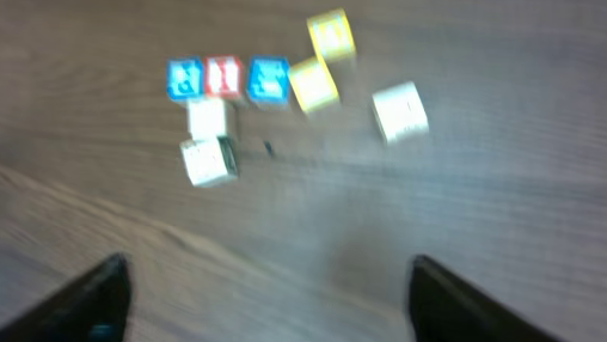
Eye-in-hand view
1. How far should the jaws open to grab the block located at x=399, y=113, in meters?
0.032 m
